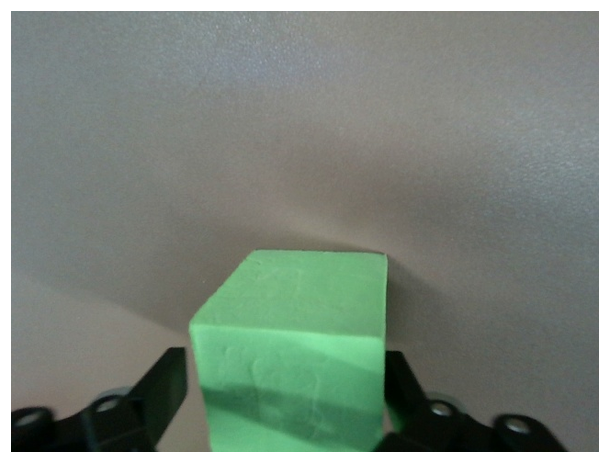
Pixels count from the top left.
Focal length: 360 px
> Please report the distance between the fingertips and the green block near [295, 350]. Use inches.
about 2.7 inches
